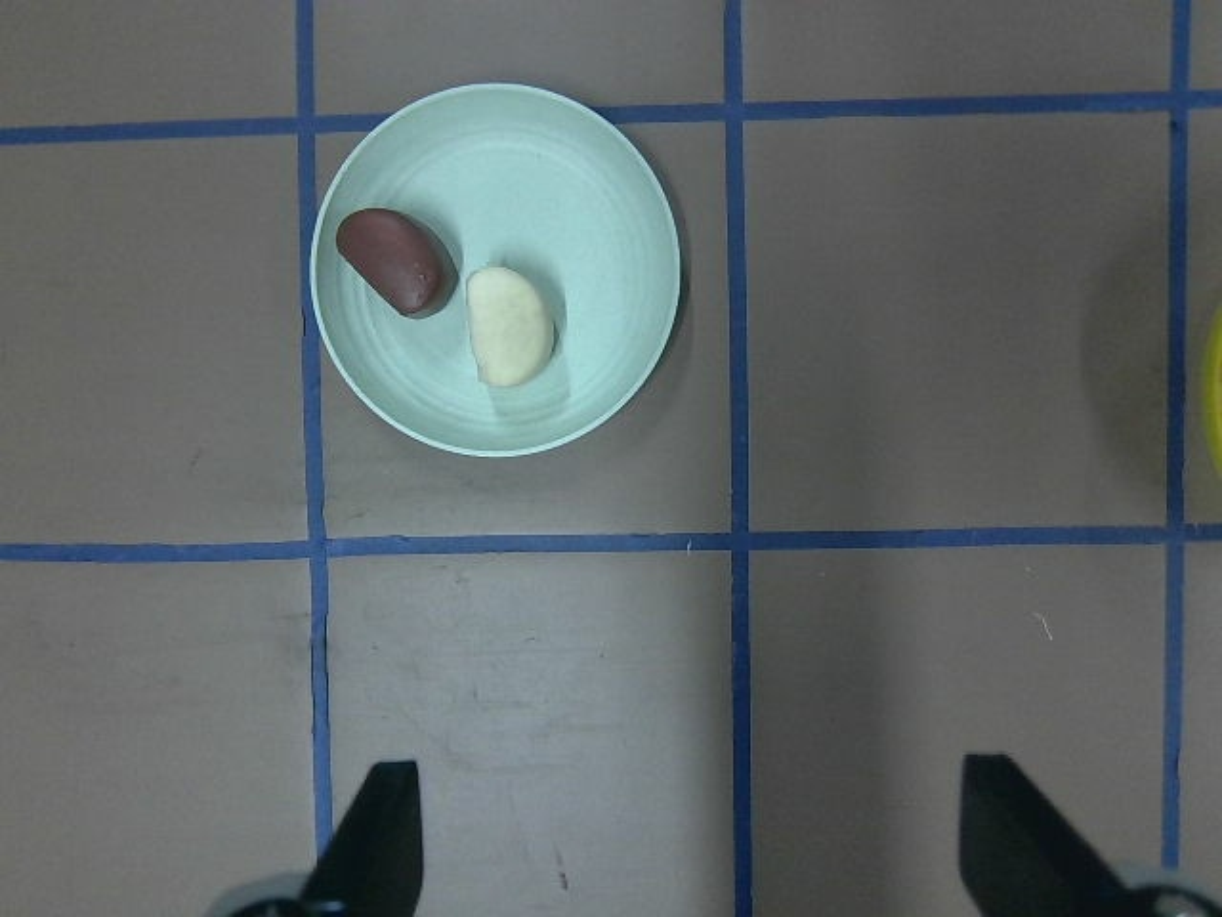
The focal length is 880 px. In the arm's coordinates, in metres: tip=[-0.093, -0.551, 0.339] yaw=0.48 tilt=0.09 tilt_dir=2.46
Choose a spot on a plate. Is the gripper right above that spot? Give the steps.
Plate: pixel (594, 213)
Where the gripper would land: (661, 549)
Gap right in the image ≈ -0.035 m
Gap up in the image ≈ 0.190 m
Image right, in the arm's axes = (cos(yaw), sin(yaw)) = (cos(0.48), sin(0.48)) = (0.887, 0.462)
Image up, in the arm's axes = (-sin(yaw), cos(yaw)) = (-0.462, 0.887)
Move = gap right · image right + gap up · image up = -0.035 · (0.887, 0.462) + 0.190 · (-0.462, 0.887) = (-0.119, 0.152) m
Goal = tip + move = (-0.093, -0.551) + (-0.119, 0.152) = (-0.212, -0.399) m
Length of the move = √((-0.119)² + 0.152²) = 0.193 m
Lined up (within 0.02 m)? 0.193 ≥ 0.02, so no
